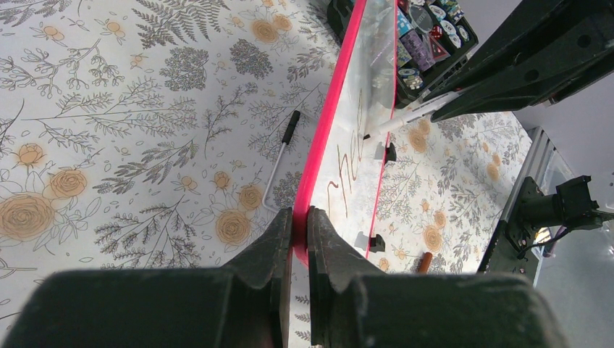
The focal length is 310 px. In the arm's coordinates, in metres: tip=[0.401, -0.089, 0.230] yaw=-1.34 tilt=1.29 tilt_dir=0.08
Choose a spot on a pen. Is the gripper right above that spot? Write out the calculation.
Pen: pixel (434, 104)
Spot straight below the gripper: (210, 261)
Gap right in the picture: about 0.122 m
Gap up in the picture: about 0.110 m
Picture right, in the arm's axes = (cos(yaw), sin(yaw)) = (cos(-1.34), sin(-1.34)) = (0.229, -0.973)
Picture up, in the arm's axes = (-sin(yaw), cos(yaw)) = (0.973, 0.229)
Move = gap right * picture right + gap up * picture up = 0.122 * (0.229, -0.973) + 0.110 * (0.973, 0.229) = (0.135, -0.094) m
Target = tip + move = (0.401, -0.089) + (0.135, -0.094) = (0.536, -0.183) m
Distance to move = sqrt(0.135^2 + (-0.094)^2) = 0.165 m
Lined up (within 0.02 m)? 0.165 >= 0.02, so no
